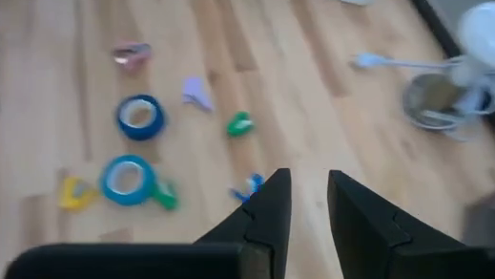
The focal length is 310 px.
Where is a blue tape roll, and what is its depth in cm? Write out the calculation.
Pixel: (126, 163)
Endpoints: (105, 168), (152, 192)
Apparent size = sqrt((152 - 105)^2 + (192 - 168)^2) = 53 px
True size: about 6.7 cm
Depth = focal length * true size / apparent size = 310 * 6.7 / 53 = 39.2 cm
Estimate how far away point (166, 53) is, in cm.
50.4
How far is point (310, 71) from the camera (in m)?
0.507
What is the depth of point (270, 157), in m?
0.440
